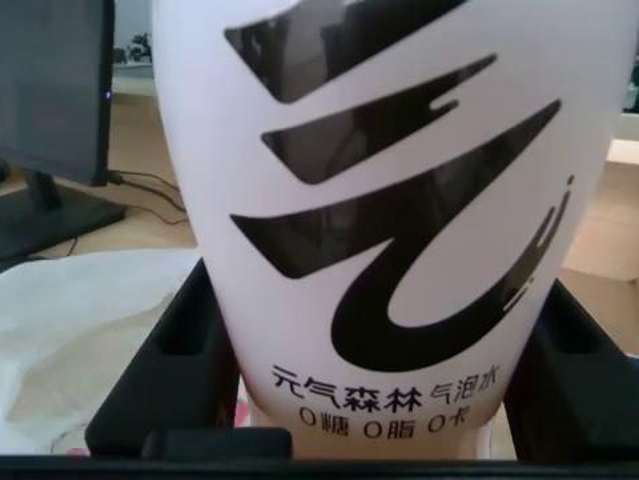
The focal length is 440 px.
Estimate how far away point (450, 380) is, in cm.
7.3
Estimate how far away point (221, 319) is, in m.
0.090
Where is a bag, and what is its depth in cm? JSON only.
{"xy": [20, 352], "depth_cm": 30.7}
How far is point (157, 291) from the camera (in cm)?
39.8
